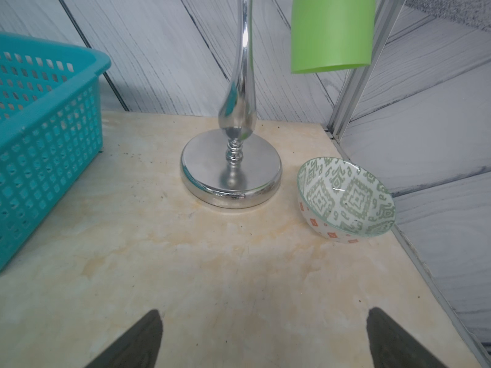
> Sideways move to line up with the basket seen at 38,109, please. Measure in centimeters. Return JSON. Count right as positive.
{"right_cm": -16.7}
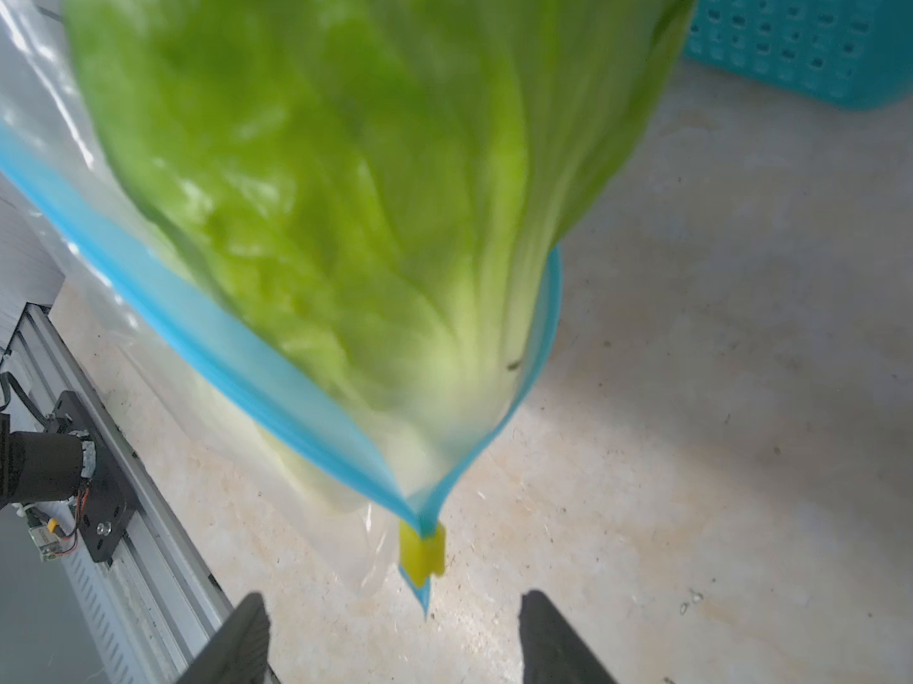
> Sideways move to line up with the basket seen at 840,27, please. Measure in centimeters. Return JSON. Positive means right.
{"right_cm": 15.1}
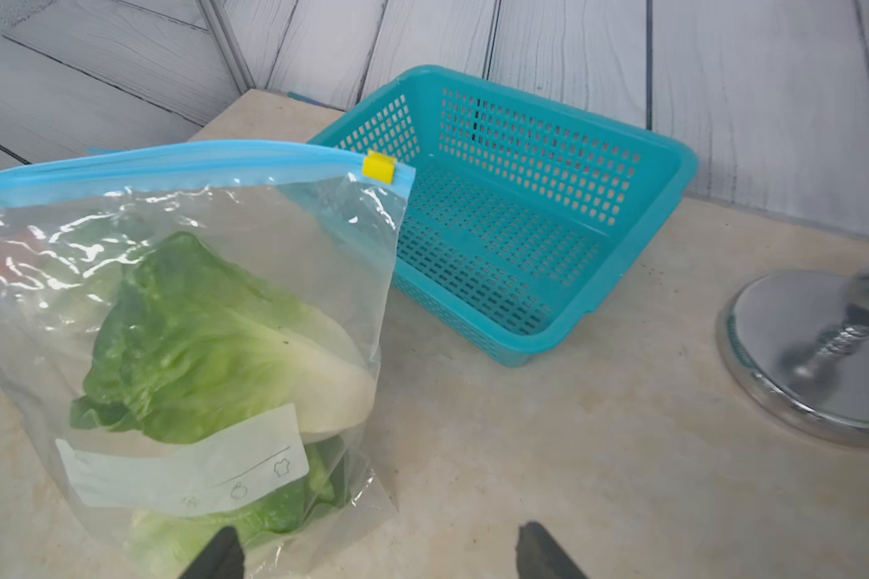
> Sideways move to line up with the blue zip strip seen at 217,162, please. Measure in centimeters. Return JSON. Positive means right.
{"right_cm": -8.0}
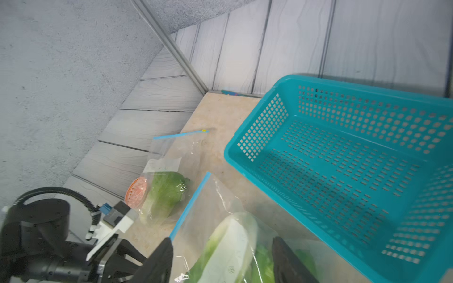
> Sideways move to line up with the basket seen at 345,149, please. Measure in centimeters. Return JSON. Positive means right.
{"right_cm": 26.1}
